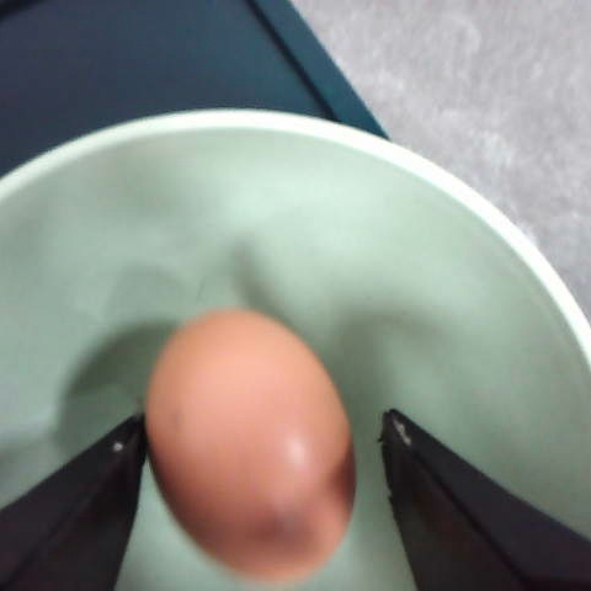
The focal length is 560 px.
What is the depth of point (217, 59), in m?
0.172
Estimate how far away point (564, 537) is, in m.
0.078
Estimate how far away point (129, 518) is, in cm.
11.1
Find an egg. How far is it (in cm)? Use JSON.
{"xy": [249, 443], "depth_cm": 10.1}
